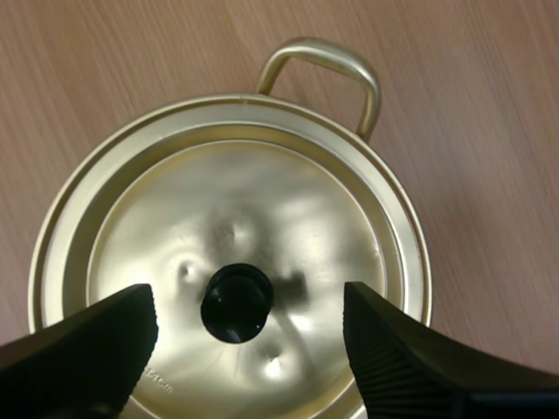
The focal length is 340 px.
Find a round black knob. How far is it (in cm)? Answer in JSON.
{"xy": [237, 303], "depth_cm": 12.1}
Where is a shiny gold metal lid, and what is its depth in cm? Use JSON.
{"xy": [261, 201], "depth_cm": 15.2}
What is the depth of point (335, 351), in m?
0.152
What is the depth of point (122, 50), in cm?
21.9
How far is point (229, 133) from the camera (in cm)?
15.2
